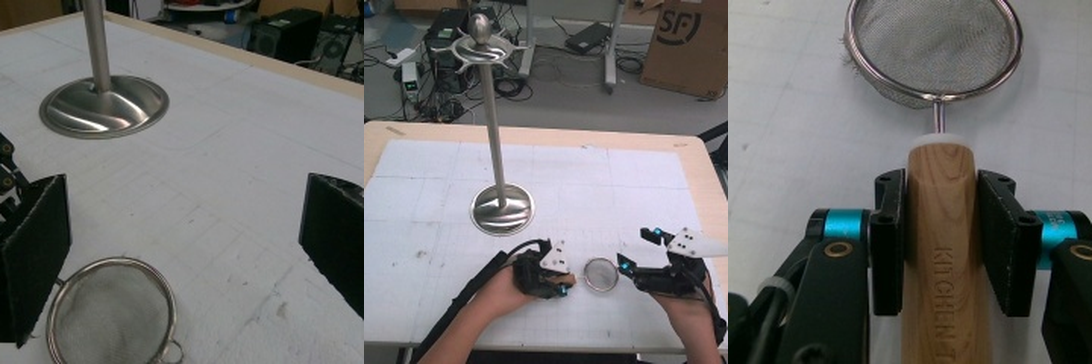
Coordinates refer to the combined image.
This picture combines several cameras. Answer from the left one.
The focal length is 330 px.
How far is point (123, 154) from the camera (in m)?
0.308
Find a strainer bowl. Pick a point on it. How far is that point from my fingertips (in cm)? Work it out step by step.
Where the fingertips would meet: pixel (177, 206), depth ≈ 11.2 cm
Strainer bowl: pixel (109, 314), depth ≈ 19.0 cm
Ahead = object depth − fingertip depth = 19.0 − 11.2 = 7.8 cm
Right of the fingertips ≈ -3.2 cm
Down from the fingertips ≈ 6.8 cm
Straight-line distance = √(ahead² + right² + down²) = √(7.8² + (-3.2)² + 6.8²) = 10.8 cm
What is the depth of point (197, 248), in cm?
22.4
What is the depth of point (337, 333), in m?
0.177
